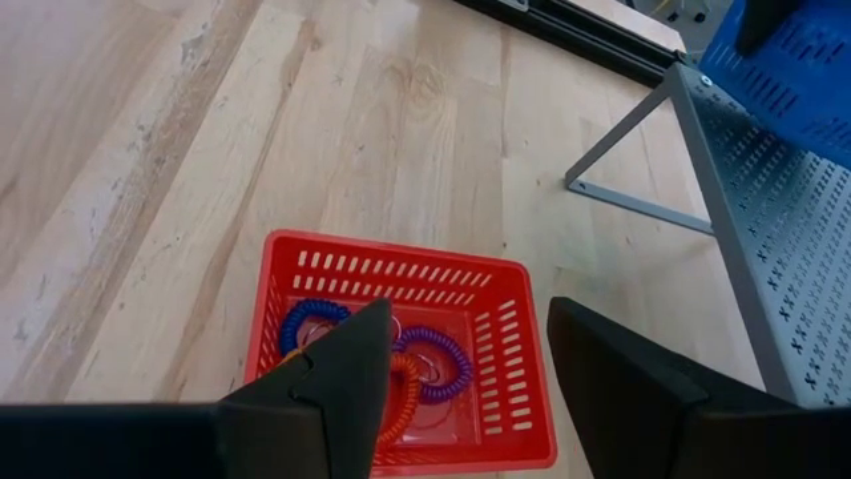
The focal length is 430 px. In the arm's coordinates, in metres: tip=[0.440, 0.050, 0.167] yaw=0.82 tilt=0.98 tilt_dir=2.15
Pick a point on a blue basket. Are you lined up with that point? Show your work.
Blue basket: at (787, 84)
Spot straight below the gripper: (348, 429)
Offset right in the image ≈ 0.197 m
Offset up in the image ≈ 0.160 m
Image right, in the arm's axes = (cos(yaw), sin(yaw)) = (cos(0.82), sin(0.82)) = (0.682, 0.731)
Image up, in the arm's axes = (-sin(yaw), cos(yaw)) = (-0.731, 0.682)
Move = offset right · image right + offset up · image up = 0.197 · (0.682, 0.731) + 0.160 · (-0.731, 0.682) = (0.017, 0.253) m
Goal = tip + move = (0.440, 0.050) + (0.017, 0.253) = (0.457, 0.303) m
Length of the move = √(0.017² + 0.253²) = 0.254 m
Lined up (within 0.02 m)? 0.254 ≥ 0.02, so no
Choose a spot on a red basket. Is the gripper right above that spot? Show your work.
Red basket: at (456, 293)
Spot straight below the gripper: (348, 429)
Offset right in the image ≈ 0.057 m
Offset up in the image ≈ 0.082 m
Image right, in the arm's axes = (cos(yaw), sin(yaw)) = (cos(0.82), sin(0.82)) = (0.682, 0.731)
Image up, in the arm's axes = (-sin(yaw), cos(yaw)) = (-0.731, 0.682)
Move = offset right · image right + offset up · image up = 0.057 · (0.682, 0.731) + 0.082 · (-0.731, 0.682) = (-0.021, 0.098) m
Goal = tip + move = (0.440, 0.050) + (-0.021, 0.098) = (0.419, 0.148) m
Length of the move = √((-0.021)² + 0.098²) = 0.100 m
Lined up (within 0.02 m)? 0.100 ≥ 0.02, so no
